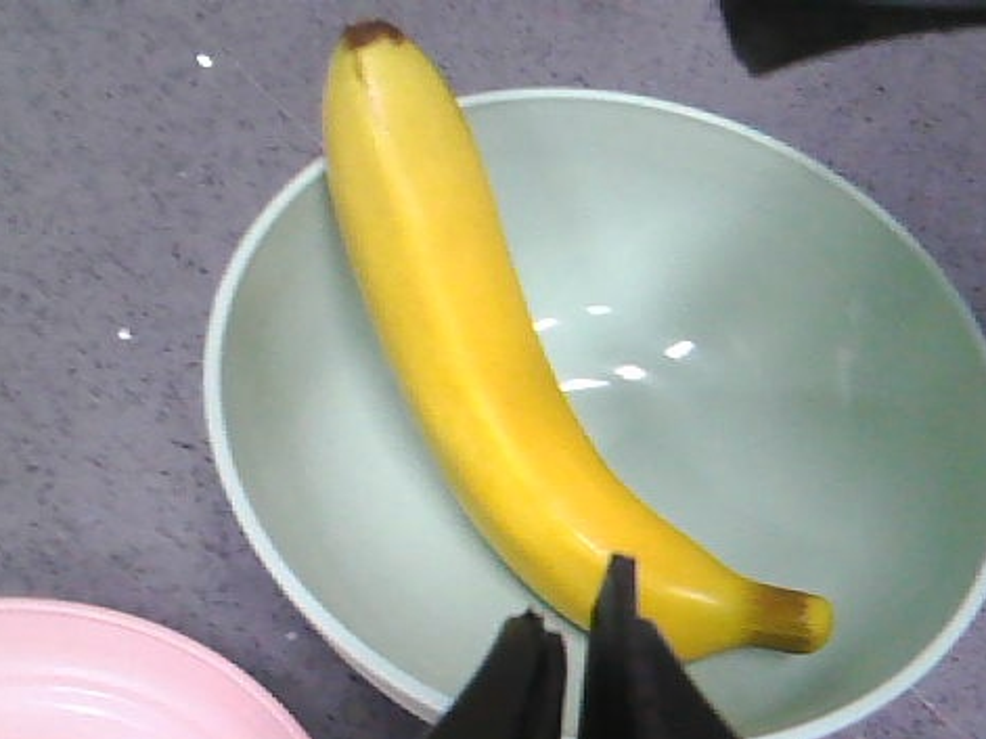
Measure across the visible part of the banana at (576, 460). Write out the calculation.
Real size ~ 16.4 cm
Endpoints: (325, 117), (716, 651)
Size in pixels = sqrt((716 - 325)**2 + (651 - 117)**2) = 662 px
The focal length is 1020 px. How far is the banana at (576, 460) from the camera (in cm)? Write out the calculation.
Depth = focal length * real size / size in pixels = 1020 * 16.4 / 662 = 25.3 cm
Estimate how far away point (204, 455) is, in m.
0.321
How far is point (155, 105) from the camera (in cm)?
40.4
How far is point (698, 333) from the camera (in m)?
0.333
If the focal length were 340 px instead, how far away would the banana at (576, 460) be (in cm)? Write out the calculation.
Depth = focal length * real size / size in pixels = 340 * 16.4 / 662 = 8.4 cm
